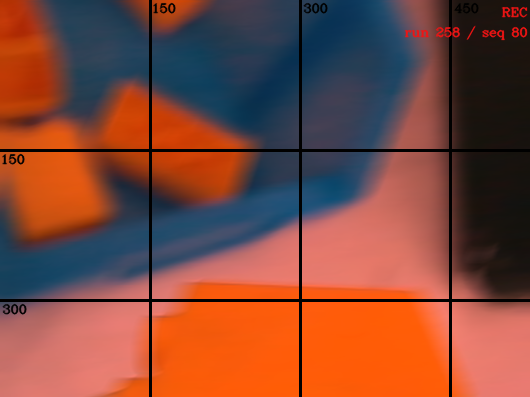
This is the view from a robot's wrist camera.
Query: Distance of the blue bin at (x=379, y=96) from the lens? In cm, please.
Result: 19.8 cm.
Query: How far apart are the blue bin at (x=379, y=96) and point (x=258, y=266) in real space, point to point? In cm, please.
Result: 10.5 cm
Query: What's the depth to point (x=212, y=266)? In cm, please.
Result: Estimated at 25.0 cm.
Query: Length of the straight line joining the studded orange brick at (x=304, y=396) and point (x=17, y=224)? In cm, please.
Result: About 15.0 cm apart.
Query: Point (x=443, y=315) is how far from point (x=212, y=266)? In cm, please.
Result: I'd say 14.4 cm.
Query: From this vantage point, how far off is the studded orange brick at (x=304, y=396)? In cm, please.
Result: 6.3 cm from the camera.
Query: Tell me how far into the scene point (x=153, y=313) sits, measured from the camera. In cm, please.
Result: Approximately 23.1 cm.
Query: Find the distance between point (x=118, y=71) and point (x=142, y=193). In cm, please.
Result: Just about 6.3 cm.
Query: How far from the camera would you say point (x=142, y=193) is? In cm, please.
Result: 24.1 cm or so.
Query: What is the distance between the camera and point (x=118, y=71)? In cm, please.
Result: I'd estimate 25.9 cm.
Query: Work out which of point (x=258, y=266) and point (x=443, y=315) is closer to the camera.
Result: Point (x=258, y=266) is closest.
